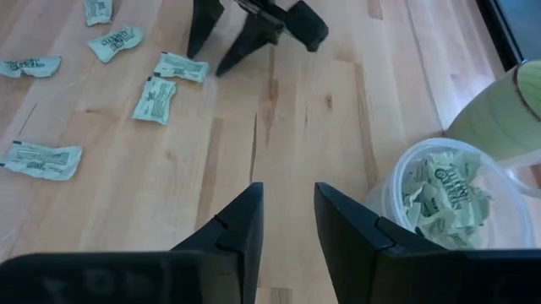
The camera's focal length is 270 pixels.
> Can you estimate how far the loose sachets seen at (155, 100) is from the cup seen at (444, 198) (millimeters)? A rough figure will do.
~269 mm
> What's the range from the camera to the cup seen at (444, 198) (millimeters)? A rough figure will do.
~200 mm
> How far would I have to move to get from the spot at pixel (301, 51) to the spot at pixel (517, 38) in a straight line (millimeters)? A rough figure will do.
~347 mm
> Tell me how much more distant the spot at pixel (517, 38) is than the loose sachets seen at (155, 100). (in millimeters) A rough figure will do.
~137 mm
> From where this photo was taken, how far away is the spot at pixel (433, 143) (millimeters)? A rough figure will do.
~210 mm
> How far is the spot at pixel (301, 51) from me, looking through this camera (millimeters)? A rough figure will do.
~347 mm
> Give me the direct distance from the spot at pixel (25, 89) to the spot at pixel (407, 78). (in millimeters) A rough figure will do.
~428 mm
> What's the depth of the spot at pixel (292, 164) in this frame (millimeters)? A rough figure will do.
~278 mm
